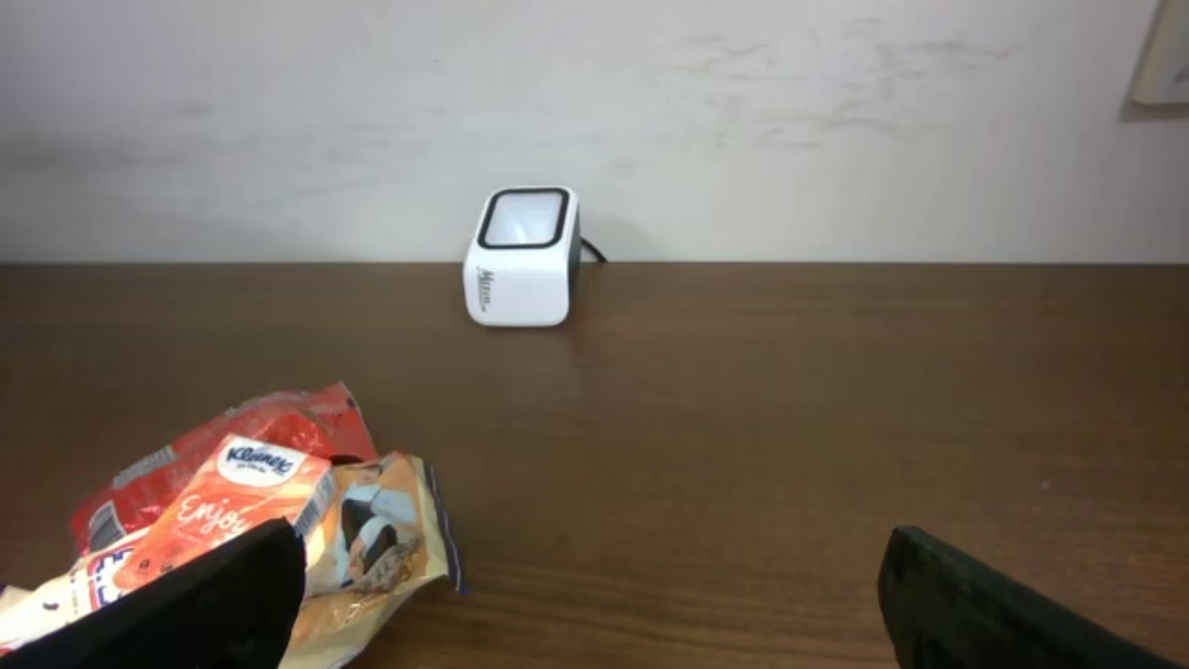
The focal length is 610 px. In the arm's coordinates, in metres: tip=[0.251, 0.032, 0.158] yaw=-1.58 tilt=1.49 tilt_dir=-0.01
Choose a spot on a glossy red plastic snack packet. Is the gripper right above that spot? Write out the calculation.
Glossy red plastic snack packet: pixel (307, 420)
Going straight down, the gripper lands: below the picture
Offset right in the picture ~ -0.168 m
Offset up in the picture ~ 0.203 m
Picture right, in the arm's axes = (cos(yaw), sin(yaw)) = (cos(-1.58), sin(-1.58)) = (-0.009, -1.000)
Picture up, in the arm's axes = (-sin(yaw), cos(yaw)) = (1.000, -0.009)
Move = offset right * picture right + offset up * picture up = -0.168 * (-0.009, -1.000) + 0.203 * (1.000, -0.009) = (0.205, 0.166) m
New position = tip + move = (0.251, 0.032) + (0.205, 0.166) = (0.456, 0.198) m
Distance to move = sqrt(0.205**2 + 0.166**2) = 0.264 m
Lined up (within 0.02 m)? 0.264 >= 0.02, so no
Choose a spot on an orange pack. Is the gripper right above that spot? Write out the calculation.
Orange pack: pixel (262, 482)
Going straight down, the gripper lands: below the picture
Offset right in the picture ~ -0.150 m
Offset up in the picture ~ 0.129 m
Picture right, in the arm's axes = (cos(yaw), sin(yaw)) = (cos(-1.58), sin(-1.58)) = (-0.009, -1.000)
Picture up, in the arm's axes = (-sin(yaw), cos(yaw)) = (1.000, -0.009)
Move = offset right * picture right + offset up * picture up = -0.150 * (-0.009, -1.000) + 0.129 * (1.000, -0.009) = (0.130, 0.149) m
New position = tip + move = (0.251, 0.032) + (0.130, 0.149) = (0.381, 0.181) m
Distance to move = sqrt(0.130**2 + 0.149**2) = 0.198 m
Lined up (within 0.02 m)? 0.198 >= 0.02, so no
